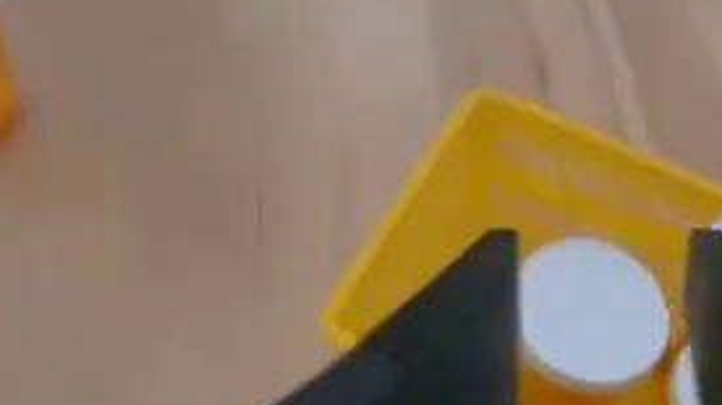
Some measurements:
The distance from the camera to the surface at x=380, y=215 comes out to three hundred thirty-one millimetres.
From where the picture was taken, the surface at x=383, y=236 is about two hundred fifty-three millimetres away.
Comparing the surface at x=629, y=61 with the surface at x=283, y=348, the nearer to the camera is the surface at x=283, y=348.
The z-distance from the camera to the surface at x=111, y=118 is three hundred fifty-three millimetres.
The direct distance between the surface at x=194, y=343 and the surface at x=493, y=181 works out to one hundred fifteen millimetres.
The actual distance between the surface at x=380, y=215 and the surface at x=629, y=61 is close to one hundred fifty-five millimetres.
